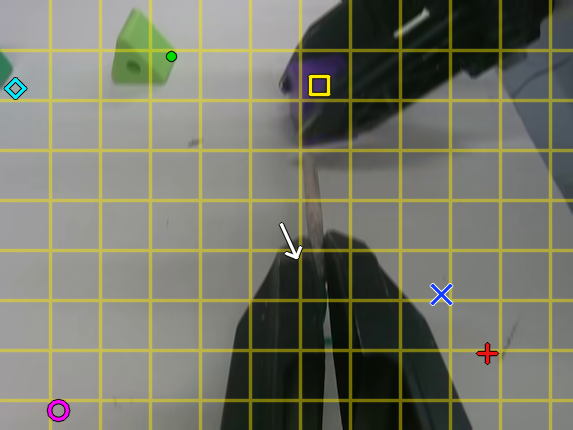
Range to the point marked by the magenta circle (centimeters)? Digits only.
10.3
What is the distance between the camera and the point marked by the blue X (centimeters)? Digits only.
12.1
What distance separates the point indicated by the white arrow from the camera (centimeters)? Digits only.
8.0
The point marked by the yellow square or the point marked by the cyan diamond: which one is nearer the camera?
point marked by the yellow square
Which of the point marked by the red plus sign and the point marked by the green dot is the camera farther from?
point marked by the green dot
